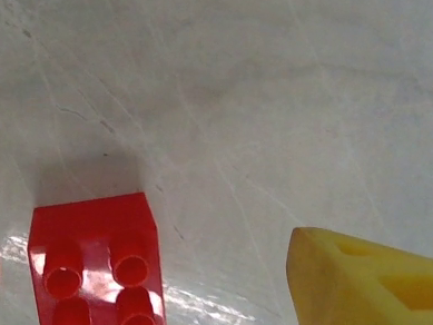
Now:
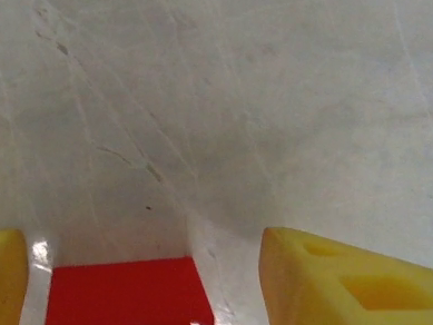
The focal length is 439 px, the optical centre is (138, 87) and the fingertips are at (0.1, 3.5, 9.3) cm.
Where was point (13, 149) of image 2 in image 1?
out of view
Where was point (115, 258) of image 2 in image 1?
[82, 197]
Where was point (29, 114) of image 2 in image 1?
[5, 86]
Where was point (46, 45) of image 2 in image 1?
[14, 31]
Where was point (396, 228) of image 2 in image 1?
[305, 159]
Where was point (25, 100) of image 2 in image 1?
[0, 75]
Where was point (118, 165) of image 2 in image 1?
[78, 121]
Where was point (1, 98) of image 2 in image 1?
out of view
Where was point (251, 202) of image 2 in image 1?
[186, 144]
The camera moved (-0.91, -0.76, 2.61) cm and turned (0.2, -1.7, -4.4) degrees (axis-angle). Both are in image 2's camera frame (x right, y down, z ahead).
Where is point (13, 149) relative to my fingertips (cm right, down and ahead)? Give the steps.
In image 1: out of view, so can't triangulate
Depth by eye ≈ 8.8 cm
Right of the camera = (x − centre x) × depth ÷ focal length = (13 − 138) × 8.8 ÷ 439 = -2.5 cm
Down from the camera = (y − centre y) × depth ÷ focal length = (149 − 87) × 8.8 ÷ 439 = 1.2 cm
Offset = (right, down, depth) − fingertips = (-2.5, 1.2, 8.8) − (0.1, 3.5, 9.3) = (-2.6, -2.3, -0.5) cm
Would closing now pinch that exact spot? no
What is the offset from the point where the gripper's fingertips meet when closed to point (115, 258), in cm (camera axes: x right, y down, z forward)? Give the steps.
In image 1: (82, 197)
Lens distortion: small
With the camera's turn undone = (82, 197) rotated by (-0.2, 1.7, 4.4) degrees = (87, 194)
Shift in y = 194 − 258 = -64 px
Pixels from centre = 194 − 87 = 107 px
Depth = (focal length × move down − pixels from centre × move ahead) ÷ shift = (439 × (-0.76) − 107 × 2.61) ÷ (-64) = (-333.64 − 279.27) ÷ (-64) = -612.91 ÷ (-64) = 9.6 cm
Right of the camera = (x − centre x) × depth ÷ focal length = (115 − 138) × 9.6 ÷ 439 = -0.5 cm
Down from the camera = (y − centre y) × depth ÷ focal length = (258 − 87) × 9.6 ÷ 439 = 3.7 cm
Offset = (right, down, depth) − fingertips = (-0.5, 3.7, 9.6) − (0.1, 3.5, 9.3) = (-0.6, 0.2, 0.3) cm
Would closing now pinch that exact spot? yes
